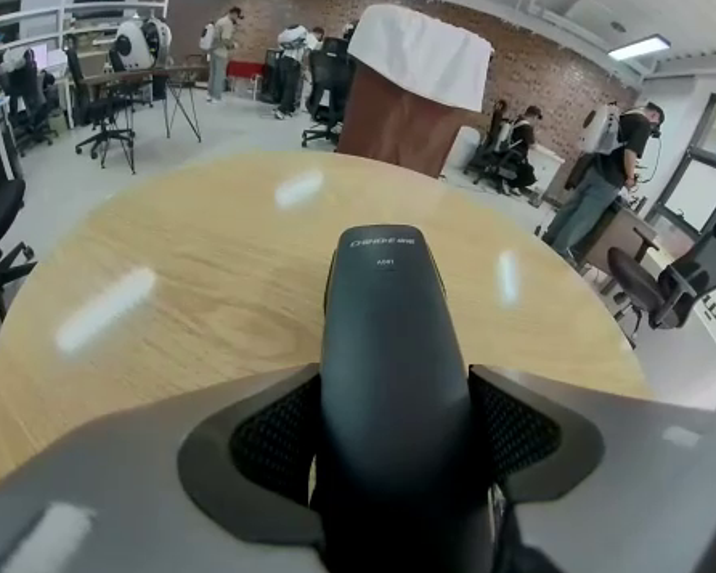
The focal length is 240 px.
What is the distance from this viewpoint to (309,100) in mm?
1997

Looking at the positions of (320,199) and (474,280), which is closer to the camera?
(474,280)

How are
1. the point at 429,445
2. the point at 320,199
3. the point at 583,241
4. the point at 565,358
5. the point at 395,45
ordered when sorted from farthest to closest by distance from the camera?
the point at 583,241
the point at 395,45
the point at 320,199
the point at 565,358
the point at 429,445

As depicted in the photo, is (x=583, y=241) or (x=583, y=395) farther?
(x=583, y=241)

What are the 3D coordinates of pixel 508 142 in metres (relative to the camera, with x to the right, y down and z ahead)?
(1.750, -1.688, 2.198)

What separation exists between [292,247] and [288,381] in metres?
0.132

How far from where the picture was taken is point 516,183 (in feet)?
8.561

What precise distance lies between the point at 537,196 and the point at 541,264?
3.576 metres

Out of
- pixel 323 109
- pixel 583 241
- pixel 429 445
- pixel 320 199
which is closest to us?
pixel 429 445

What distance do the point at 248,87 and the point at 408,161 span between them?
15.426 ft

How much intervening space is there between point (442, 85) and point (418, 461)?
0.801 m

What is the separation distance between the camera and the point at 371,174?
340 millimetres

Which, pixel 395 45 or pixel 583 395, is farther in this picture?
pixel 395 45

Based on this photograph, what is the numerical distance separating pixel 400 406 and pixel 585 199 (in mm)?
2259

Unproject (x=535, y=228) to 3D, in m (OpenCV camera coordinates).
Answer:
(1.946, -0.597, 2.183)

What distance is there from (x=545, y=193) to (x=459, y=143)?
5.193 feet

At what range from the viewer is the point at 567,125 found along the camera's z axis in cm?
224.9

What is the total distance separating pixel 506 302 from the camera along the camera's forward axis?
206 millimetres

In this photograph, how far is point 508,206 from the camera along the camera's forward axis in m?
2.424

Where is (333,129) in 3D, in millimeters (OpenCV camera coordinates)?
(-316, -1700, 2320)

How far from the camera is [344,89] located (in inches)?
71.14

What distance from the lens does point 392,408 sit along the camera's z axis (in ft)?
0.291

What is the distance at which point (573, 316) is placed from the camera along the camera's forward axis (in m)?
0.206
